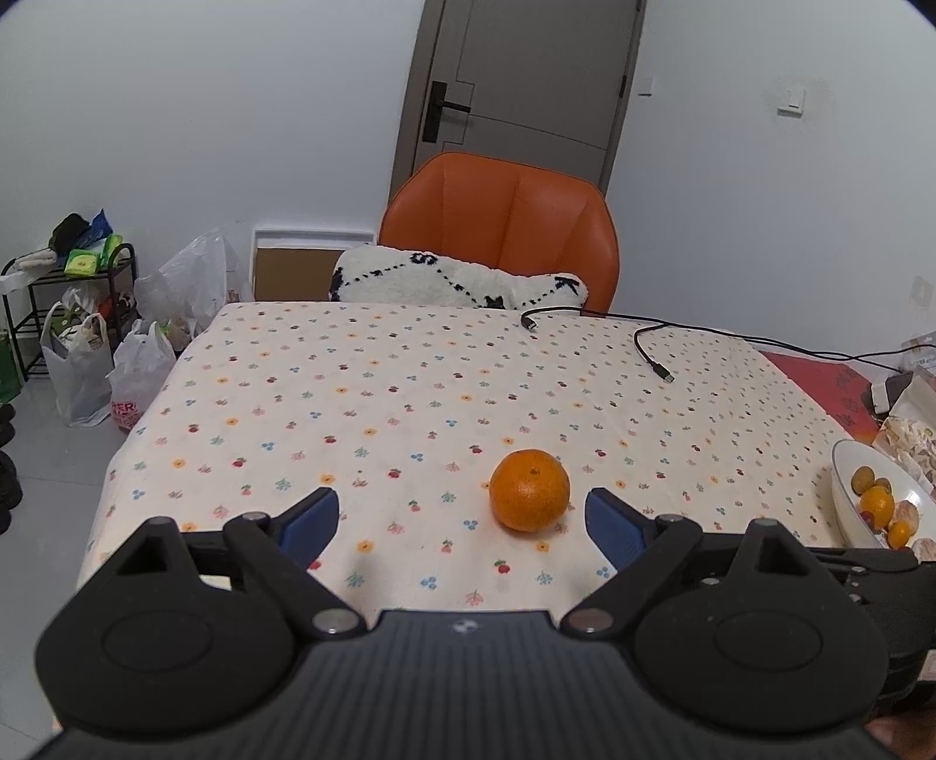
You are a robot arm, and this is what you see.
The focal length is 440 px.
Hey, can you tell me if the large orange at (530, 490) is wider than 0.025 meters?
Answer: Yes
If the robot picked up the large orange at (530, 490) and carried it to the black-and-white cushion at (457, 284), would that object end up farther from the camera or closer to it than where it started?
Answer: farther
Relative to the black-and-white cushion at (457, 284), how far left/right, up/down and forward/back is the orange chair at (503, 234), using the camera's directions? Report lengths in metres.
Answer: right: 0.096; up: 0.134; forward: 0.092
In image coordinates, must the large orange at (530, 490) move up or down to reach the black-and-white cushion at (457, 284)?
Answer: up
